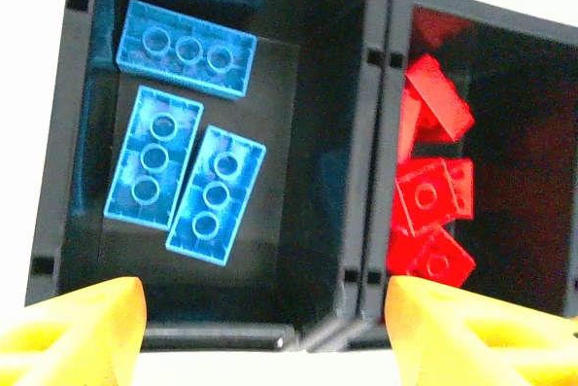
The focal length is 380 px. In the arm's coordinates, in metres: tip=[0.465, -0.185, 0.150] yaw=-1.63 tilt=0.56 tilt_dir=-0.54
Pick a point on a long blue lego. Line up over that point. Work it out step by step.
Long blue lego: pixel (171, 46)
Going straight down, the gripper lands at: (207, 231)
Error right in the picture: about -0.017 m
Error up in the picture: about 0.092 m
Picture right, in the arm's axes = (cos(yaw), sin(yaw)) = (cos(-1.63), sin(-1.63)) = (-0.059, -0.998)
Picture up, in the arm's axes = (-sin(yaw), cos(yaw)) = (0.998, -0.059)
Move = error right * picture right + error up * picture up = -0.017 * (-0.059, -0.998) + 0.092 * (0.998, -0.059) = (0.093, 0.012) m
Target = tip + move = (0.465, -0.185) + (0.093, 0.012) = (0.558, -0.173) m
Length of the move = sqrt(0.093^2 + 0.012^2) = 0.094 m
Lined up to begin with (within 0.02 m)? 0.094 >= 0.02, so no
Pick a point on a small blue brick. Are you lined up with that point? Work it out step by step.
Small blue brick: pixel (219, 191)
Going straight down, the gripper lands at: (207, 231)
Error right in the picture: about 0.006 m
Error up in the picture: about 0.020 m
Picture right, in the arm's axes = (cos(yaw), sin(yaw)) = (cos(-1.63), sin(-1.63)) = (-0.059, -0.998)
Picture up, in the arm's axes = (-sin(yaw), cos(yaw)) = (0.998, -0.059)
Move = error right * picture right + error up * picture up = 0.006 * (-0.059, -0.998) + 0.020 * (0.998, -0.059) = (0.020, -0.007) m
Target = tip + move = (0.465, -0.185) + (0.020, -0.007) = (0.485, -0.192) m
Length of the move = sqrt(0.020^2 + (-0.007)^2) = 0.021 m
Lined up (within 0.02 m)? 0.021 >= 0.02, so no
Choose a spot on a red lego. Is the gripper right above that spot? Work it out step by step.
Red lego: pixel (445, 119)
Going straight down, the gripper lands at: (207, 231)
Error right in the picture: about 0.132 m
Error up in the picture: about 0.058 m
Picture right, in the arm's axes = (cos(yaw), sin(yaw)) = (cos(-1.63), sin(-1.63)) = (-0.059, -0.998)
Picture up, in the arm's axes = (-sin(yaw), cos(yaw)) = (0.998, -0.059)
Move = error right * picture right + error up * picture up = 0.132 * (-0.059, -0.998) + 0.058 * (0.998, -0.059) = (0.050, -0.135) m
Target = tip + move = (0.465, -0.185) + (0.050, -0.135) = (0.515, -0.320) m
Length of the move = sqrt(0.050^2 + (-0.135)^2) = 0.144 m
Lined up (within 0.02 m)? 0.144 >= 0.02, so no
